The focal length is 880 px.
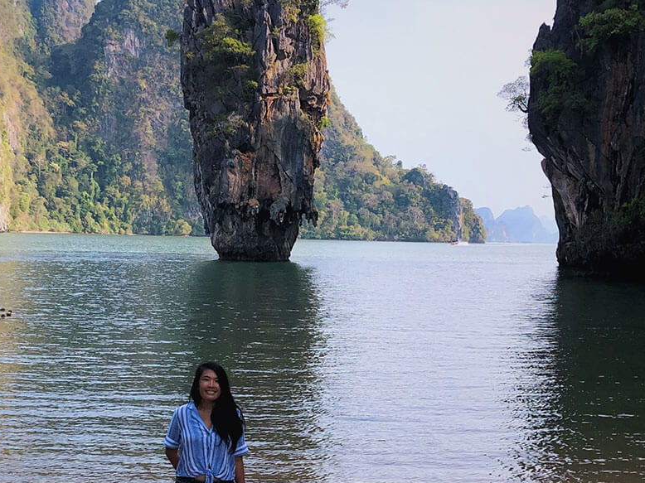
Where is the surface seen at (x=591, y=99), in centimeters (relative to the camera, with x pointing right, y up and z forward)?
(1431, 756, 4726)

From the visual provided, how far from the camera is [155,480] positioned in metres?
10.00

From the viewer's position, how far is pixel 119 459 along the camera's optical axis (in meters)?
10.8

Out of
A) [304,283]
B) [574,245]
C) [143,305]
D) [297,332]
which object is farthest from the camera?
[574,245]

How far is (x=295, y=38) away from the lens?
2364 inches

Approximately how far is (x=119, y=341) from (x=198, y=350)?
2.58m

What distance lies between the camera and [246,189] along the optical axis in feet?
194

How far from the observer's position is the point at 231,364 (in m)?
18.6

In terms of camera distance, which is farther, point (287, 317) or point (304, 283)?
point (304, 283)

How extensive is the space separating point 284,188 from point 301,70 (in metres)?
8.00

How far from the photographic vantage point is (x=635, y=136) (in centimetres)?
4562

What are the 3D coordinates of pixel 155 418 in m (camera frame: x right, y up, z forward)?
(-2.52, -2.67, 13.12)

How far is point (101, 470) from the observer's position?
10322 millimetres

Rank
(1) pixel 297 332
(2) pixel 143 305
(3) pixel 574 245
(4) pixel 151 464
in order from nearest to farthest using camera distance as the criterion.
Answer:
(4) pixel 151 464 → (1) pixel 297 332 → (2) pixel 143 305 → (3) pixel 574 245

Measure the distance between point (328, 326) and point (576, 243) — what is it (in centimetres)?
3047

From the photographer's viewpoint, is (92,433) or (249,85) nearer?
(92,433)

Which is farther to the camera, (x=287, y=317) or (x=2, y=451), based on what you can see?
(x=287, y=317)

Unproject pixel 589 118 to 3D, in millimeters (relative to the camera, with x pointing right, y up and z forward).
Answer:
(14287, 6621, 47483)

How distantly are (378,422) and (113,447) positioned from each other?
4184mm

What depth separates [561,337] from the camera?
24725 millimetres

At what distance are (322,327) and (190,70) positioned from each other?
3979 cm

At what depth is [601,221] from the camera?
49.4m

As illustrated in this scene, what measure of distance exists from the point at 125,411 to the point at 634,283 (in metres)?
38.0
